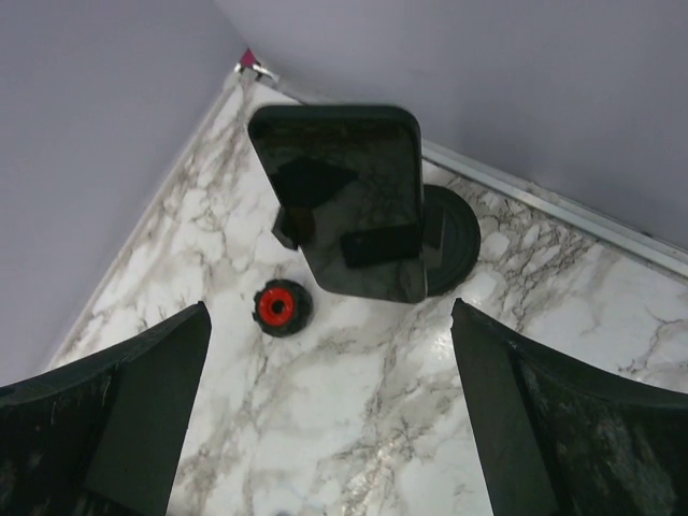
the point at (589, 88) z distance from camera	27.8 cm
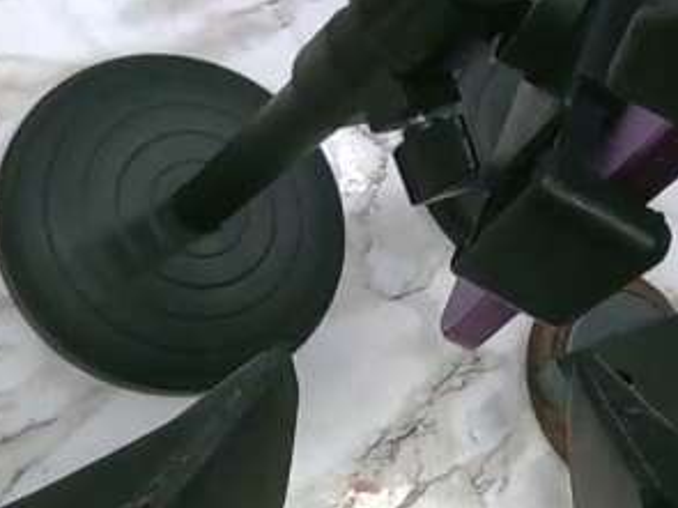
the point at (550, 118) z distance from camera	13.4 cm
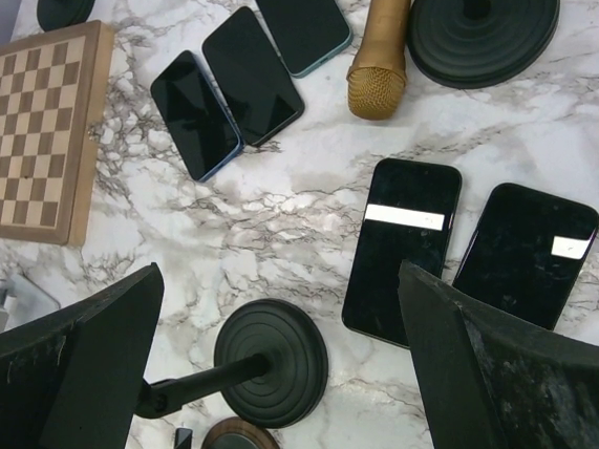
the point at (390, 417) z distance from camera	32.8 cm
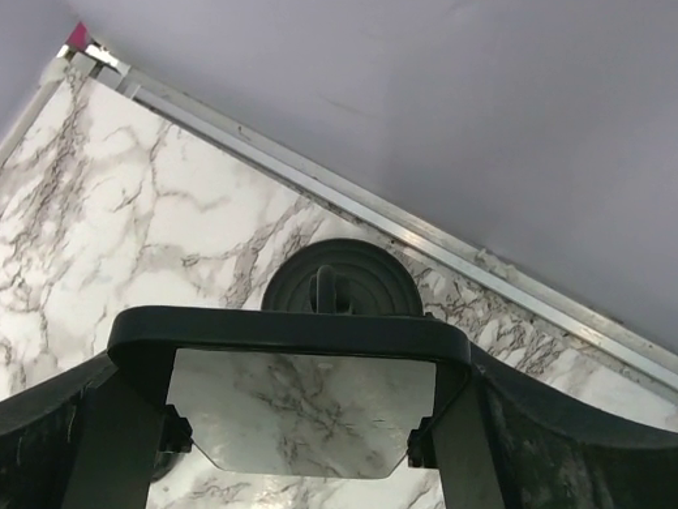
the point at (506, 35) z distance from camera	19.3 cm
